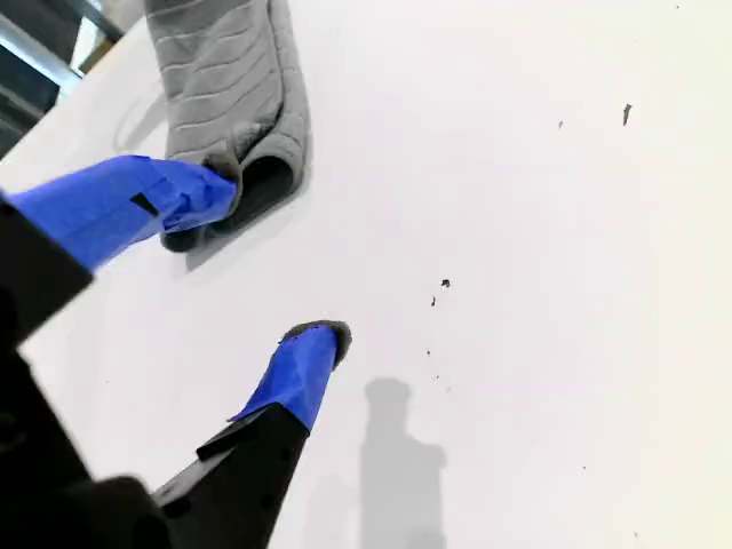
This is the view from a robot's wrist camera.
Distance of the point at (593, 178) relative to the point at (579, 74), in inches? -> About 1.8in
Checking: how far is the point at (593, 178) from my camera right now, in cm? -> About 16.1cm
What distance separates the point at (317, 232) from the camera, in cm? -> About 22.5cm
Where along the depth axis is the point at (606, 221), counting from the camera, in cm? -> About 15.4cm
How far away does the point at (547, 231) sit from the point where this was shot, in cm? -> About 16.4cm
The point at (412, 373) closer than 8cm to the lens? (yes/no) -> No
